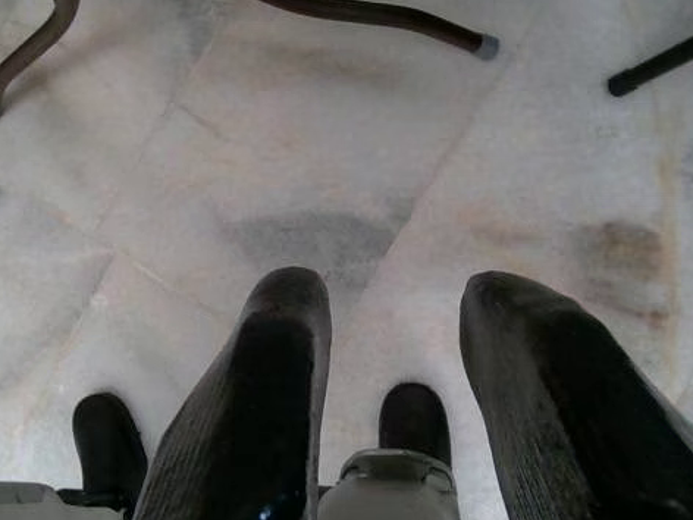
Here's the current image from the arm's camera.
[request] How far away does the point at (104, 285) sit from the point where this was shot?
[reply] Somewhere near 69.1 centimeters.
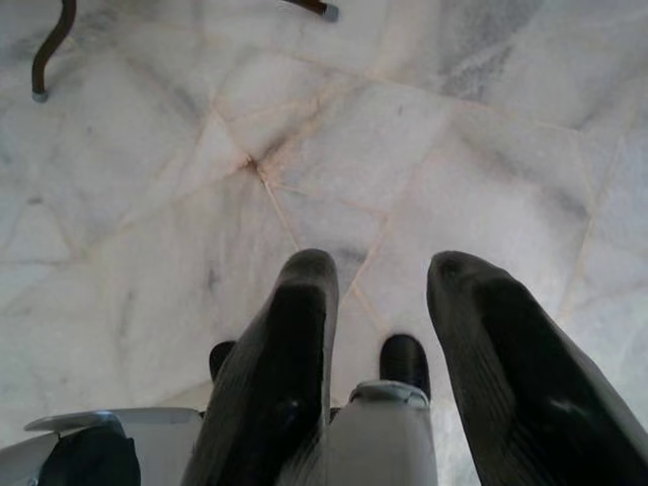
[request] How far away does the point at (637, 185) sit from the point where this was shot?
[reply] Somewhere near 61.9 centimeters.
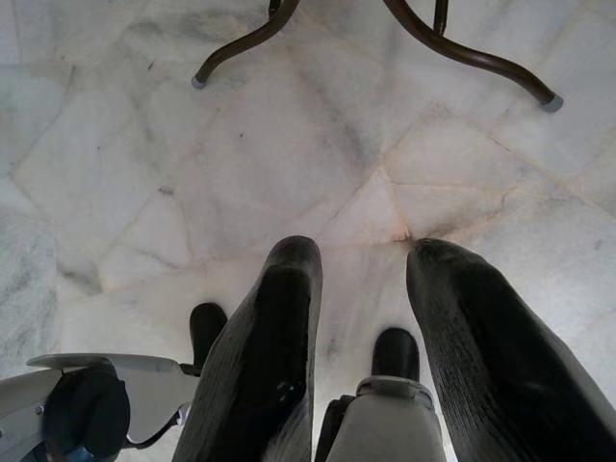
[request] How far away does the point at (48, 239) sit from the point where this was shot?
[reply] Somewhere near 81.1 centimeters.
